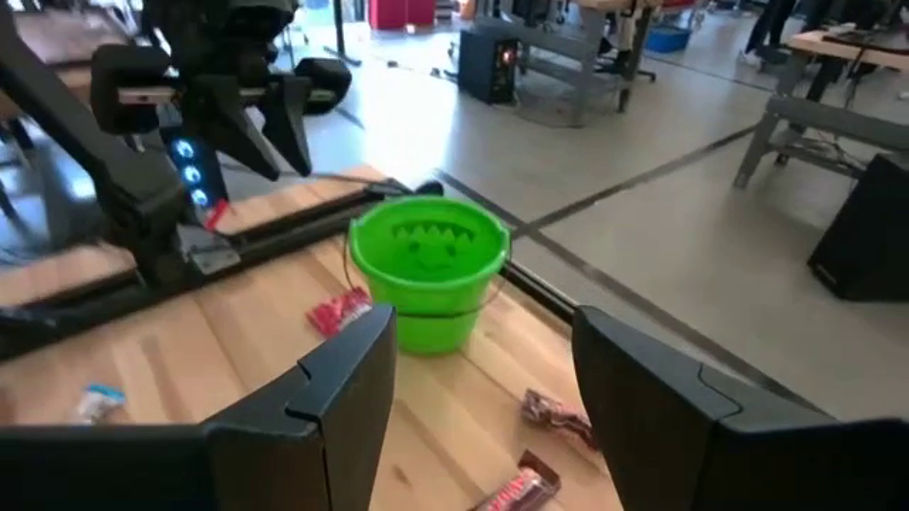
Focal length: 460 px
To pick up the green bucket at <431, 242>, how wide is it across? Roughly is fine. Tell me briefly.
Approximately 0.16 m.

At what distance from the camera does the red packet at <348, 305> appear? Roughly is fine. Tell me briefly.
Approximately 0.58 m.

